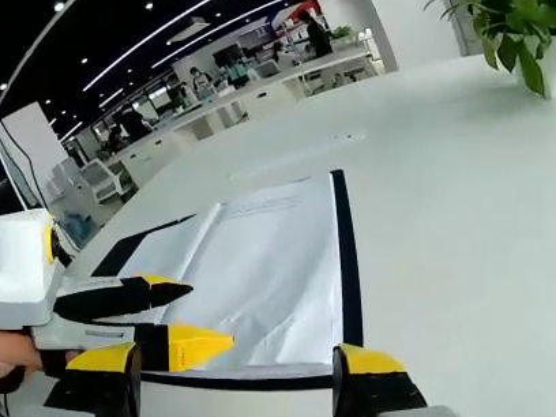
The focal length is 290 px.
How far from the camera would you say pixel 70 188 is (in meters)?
3.093

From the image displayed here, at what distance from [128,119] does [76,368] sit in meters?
5.267

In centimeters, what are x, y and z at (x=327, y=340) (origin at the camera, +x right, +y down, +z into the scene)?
(3.7, 9.1, 18.5)

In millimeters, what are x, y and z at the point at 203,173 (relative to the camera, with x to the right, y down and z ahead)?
(-190, -91, 722)

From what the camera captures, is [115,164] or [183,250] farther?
[115,164]

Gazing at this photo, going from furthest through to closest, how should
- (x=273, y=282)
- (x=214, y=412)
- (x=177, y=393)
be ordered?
(x=273, y=282) > (x=177, y=393) > (x=214, y=412)

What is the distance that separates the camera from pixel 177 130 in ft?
8.821

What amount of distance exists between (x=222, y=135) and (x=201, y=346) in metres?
0.998

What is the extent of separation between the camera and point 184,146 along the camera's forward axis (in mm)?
2732

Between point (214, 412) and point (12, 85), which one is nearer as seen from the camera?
point (214, 412)

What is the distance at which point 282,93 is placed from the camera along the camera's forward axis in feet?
7.631

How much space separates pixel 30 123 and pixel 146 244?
4.776 metres

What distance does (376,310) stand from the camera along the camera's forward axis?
20.6cm

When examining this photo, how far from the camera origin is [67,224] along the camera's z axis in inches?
124.83

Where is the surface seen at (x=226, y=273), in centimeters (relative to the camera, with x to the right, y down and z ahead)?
(-5.4, 7.0, 30.2)

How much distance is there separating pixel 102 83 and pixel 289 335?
598.5cm

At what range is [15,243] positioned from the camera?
113 mm

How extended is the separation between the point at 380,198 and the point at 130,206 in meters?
0.740

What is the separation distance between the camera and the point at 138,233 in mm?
553

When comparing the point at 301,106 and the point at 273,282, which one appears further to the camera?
the point at 301,106

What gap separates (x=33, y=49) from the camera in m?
2.071

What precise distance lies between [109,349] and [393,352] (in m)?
0.173

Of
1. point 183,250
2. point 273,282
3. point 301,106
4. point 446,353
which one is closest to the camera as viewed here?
point 446,353
